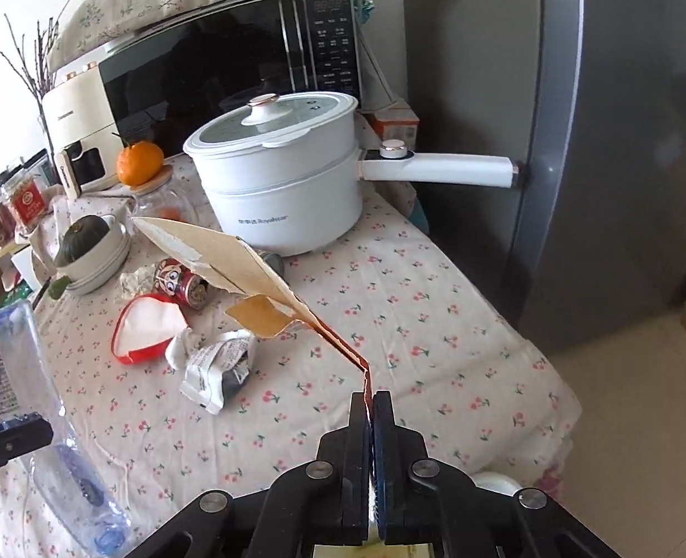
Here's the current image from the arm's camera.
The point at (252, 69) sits 47.4 cm from the camera.
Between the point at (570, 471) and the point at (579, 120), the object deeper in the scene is the point at (570, 471).
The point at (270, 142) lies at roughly 32.6 cm from the camera.
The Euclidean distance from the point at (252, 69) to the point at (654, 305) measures 99.5 cm.
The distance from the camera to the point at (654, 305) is 57.5 cm.
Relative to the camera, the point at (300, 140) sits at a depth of 34.5 cm.
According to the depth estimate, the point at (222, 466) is 26.2 cm from the camera.
